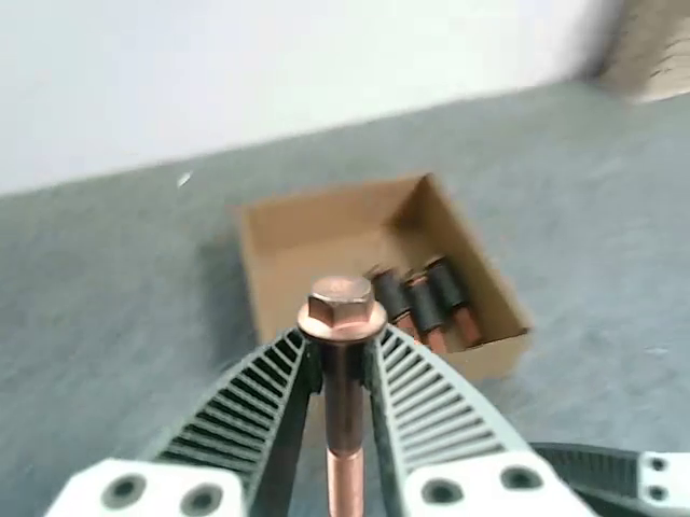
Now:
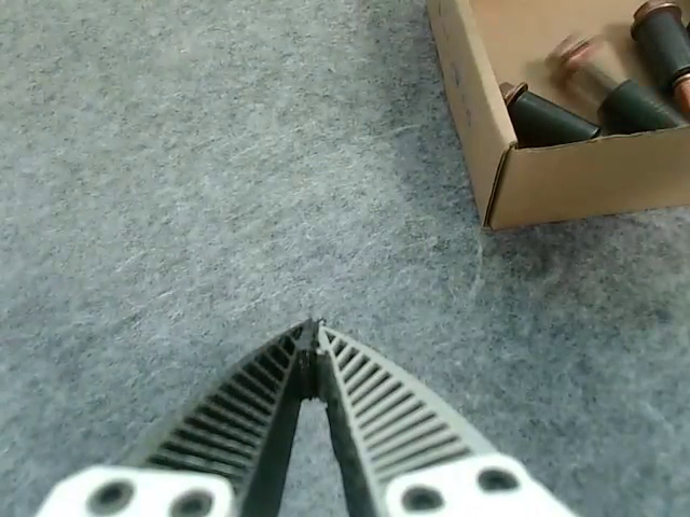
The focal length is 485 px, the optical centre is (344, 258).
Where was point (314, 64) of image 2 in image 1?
[163, 307]
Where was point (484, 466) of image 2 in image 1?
on the gripper
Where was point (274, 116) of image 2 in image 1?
[129, 357]
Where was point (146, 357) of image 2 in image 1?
out of view
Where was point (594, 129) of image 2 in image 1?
hidden
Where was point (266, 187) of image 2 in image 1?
[123, 420]
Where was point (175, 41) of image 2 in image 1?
[44, 295]
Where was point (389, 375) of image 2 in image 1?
on the gripper
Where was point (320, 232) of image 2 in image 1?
hidden
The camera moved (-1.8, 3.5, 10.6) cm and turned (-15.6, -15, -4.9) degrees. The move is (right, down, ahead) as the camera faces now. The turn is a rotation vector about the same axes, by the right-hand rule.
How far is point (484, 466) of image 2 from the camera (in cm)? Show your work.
Same point in image 1: it moves with the camera, so can't triangulate
Depth by eye ≈ 7.8 cm
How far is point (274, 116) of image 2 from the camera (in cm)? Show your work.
Same point in image 1: (129, 357)
Lens distortion: small
Without the rotation = (129, 357) rotated by (15.6, 15, 4.9) degrees = (269, 209)
Parallax in y = 209 - 116 = 93 px
Pixels from centre = 209 - 258 = -49 px
Depth = (focal length * move down - pixels from centre * move ahead) / parallax = (485 * 3.5 - (-49) * 10.6) / 93 = (1697.5 - (-519.4)) / 93 = 2216.9 / 93 = 23.8 cm
